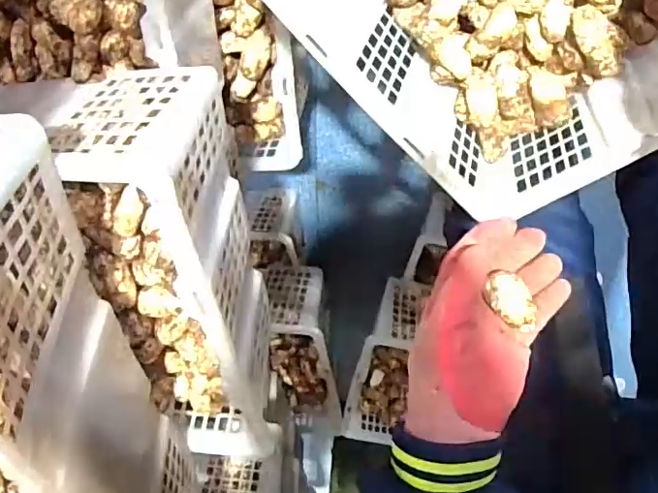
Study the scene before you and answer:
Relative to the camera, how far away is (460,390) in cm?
33.3

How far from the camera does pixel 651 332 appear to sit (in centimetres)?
52.7

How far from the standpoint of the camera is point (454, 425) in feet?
1.085

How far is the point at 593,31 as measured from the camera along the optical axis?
1.480 ft

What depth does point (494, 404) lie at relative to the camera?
0.350 m

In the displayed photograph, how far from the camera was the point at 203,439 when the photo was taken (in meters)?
0.567

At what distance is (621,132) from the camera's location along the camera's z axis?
452 millimetres
